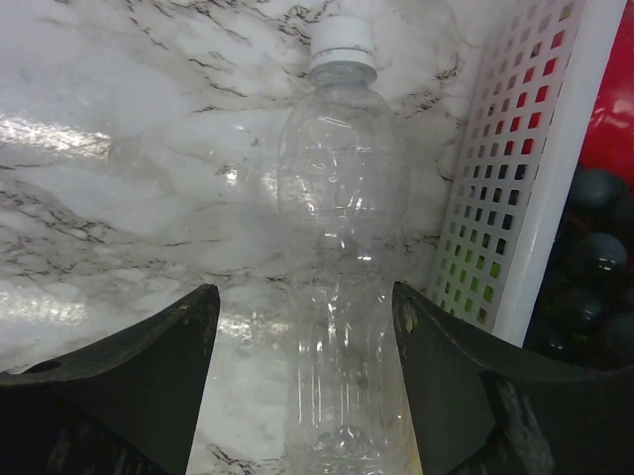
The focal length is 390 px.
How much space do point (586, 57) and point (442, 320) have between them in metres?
0.097

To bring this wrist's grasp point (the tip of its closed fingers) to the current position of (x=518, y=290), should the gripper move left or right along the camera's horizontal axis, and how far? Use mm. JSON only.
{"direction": "right", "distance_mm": 75}

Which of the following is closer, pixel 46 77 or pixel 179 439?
pixel 179 439

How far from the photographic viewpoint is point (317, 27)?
0.591ft

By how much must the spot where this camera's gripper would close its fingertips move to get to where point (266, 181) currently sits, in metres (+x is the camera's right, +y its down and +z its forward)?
(-0.021, -0.050, 0.055)

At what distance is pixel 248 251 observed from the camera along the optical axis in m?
0.209

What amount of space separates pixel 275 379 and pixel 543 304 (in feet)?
0.500

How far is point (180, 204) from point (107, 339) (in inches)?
4.37

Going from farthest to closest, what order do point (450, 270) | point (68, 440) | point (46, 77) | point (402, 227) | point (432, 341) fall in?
point (402, 227), point (450, 270), point (46, 77), point (432, 341), point (68, 440)

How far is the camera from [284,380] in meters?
0.234

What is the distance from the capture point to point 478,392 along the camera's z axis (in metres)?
0.067

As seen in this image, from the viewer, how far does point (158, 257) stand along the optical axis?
196 mm

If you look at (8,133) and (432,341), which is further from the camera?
(8,133)

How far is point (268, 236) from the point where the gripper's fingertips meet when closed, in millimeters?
69

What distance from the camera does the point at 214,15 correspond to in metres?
0.179

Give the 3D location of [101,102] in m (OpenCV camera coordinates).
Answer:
(-0.098, -0.062, 0.173)

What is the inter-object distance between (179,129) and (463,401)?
0.168m

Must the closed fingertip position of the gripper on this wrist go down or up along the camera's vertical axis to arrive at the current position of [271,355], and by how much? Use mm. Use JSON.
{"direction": "down", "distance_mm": 48}

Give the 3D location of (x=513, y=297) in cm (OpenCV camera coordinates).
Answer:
(6.7, 2.0, 13.4)

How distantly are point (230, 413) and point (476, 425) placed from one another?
0.191 meters

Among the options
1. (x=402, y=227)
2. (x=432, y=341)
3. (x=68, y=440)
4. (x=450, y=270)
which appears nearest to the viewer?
(x=68, y=440)

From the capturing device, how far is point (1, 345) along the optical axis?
7.19 inches

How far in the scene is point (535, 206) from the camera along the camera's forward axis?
130mm

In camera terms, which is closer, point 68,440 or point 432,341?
point 68,440

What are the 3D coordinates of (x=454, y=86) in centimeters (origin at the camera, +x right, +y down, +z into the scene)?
(7.8, -8.9, 22.5)

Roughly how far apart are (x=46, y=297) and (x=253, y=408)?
126mm

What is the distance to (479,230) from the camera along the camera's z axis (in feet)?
0.607
